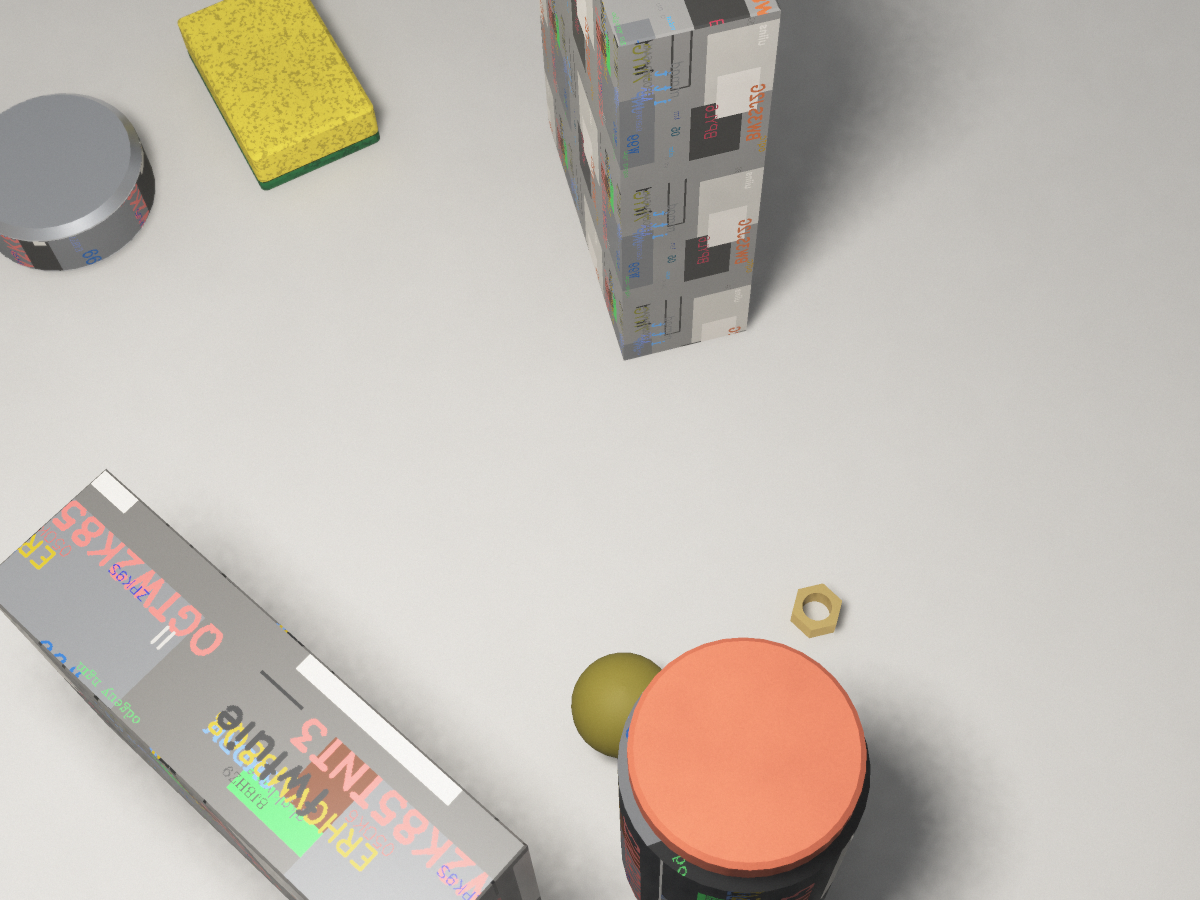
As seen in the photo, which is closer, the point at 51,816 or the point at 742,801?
the point at 742,801

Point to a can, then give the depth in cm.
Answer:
(70, 182), 80.5 cm

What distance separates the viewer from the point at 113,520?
592mm

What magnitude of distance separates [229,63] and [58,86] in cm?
9.9

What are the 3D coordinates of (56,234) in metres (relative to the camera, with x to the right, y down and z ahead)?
(-0.252, -0.100, 0.795)

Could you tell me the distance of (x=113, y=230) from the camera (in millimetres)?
810

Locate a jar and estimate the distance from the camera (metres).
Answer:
(740, 776), 0.568 metres

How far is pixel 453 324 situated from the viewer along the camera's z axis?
2.646 feet

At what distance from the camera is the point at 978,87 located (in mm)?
861

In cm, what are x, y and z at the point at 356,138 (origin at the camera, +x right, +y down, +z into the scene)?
(-11.9, -15.3, 84.2)

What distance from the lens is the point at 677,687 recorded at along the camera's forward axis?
0.582m

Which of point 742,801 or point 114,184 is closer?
point 742,801

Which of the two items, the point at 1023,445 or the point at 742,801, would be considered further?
the point at 1023,445

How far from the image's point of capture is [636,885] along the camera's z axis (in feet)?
2.162

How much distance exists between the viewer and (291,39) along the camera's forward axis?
84.8 cm

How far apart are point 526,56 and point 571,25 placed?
18.6 cm

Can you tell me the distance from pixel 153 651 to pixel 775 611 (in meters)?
0.281

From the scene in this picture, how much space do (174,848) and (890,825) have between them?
0.956ft

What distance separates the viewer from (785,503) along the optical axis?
762mm
